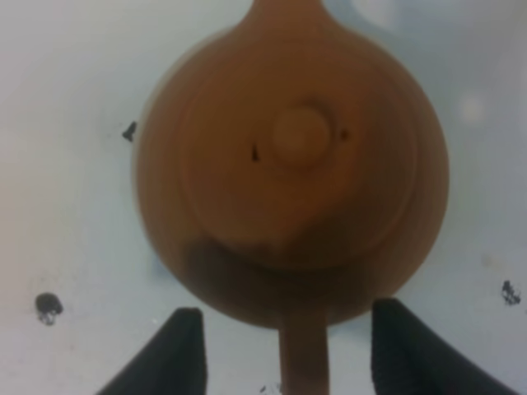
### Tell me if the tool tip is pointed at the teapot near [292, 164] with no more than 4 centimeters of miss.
yes

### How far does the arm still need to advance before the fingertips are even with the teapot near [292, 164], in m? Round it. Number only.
0.06

